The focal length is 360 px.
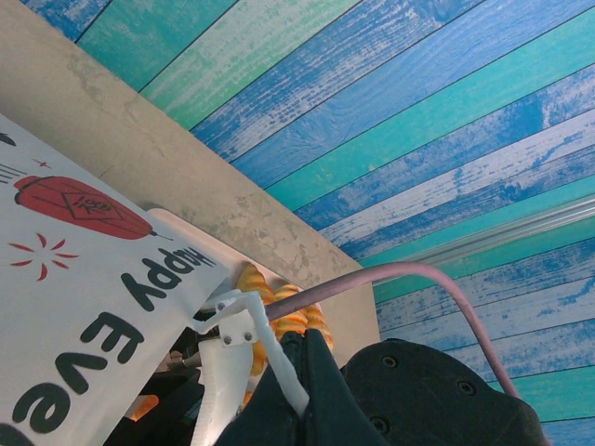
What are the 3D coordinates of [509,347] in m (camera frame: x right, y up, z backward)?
(0.443, -0.260, -0.755)

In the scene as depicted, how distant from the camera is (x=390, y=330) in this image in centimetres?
93.3

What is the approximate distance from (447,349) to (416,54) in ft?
2.102

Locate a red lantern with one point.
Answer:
(83, 207)

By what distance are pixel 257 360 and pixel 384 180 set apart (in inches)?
16.90

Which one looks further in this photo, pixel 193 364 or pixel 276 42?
pixel 276 42

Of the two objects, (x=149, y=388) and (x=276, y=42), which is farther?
(x=276, y=42)

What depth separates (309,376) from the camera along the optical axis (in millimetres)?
69

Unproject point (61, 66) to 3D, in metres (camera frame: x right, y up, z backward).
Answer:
(-0.280, 0.185, -0.423)

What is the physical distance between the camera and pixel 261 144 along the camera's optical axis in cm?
63.1

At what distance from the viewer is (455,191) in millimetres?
762

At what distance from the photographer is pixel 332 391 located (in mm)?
63

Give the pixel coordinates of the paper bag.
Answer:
(83, 307)

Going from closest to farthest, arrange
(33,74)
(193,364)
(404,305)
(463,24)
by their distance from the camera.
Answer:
(193,364)
(33,74)
(463,24)
(404,305)

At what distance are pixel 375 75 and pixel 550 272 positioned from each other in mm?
590

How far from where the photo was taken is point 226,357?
0.156 metres

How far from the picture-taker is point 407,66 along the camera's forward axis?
1.735 ft

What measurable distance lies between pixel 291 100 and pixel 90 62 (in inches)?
10.89

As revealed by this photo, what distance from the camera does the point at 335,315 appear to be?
0.737 metres
